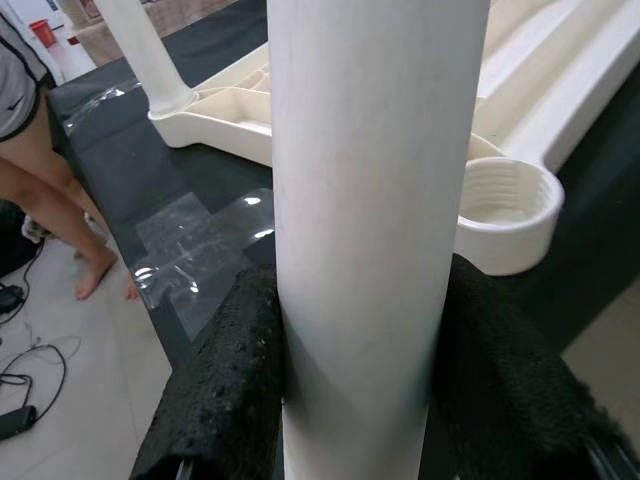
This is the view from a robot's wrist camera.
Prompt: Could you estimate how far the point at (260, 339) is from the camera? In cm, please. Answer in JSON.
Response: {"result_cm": 6.5}

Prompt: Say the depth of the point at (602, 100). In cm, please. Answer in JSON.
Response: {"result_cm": 28.6}

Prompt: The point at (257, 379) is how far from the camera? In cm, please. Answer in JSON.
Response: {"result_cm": 6.1}

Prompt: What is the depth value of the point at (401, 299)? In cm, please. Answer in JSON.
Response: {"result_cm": 6.5}

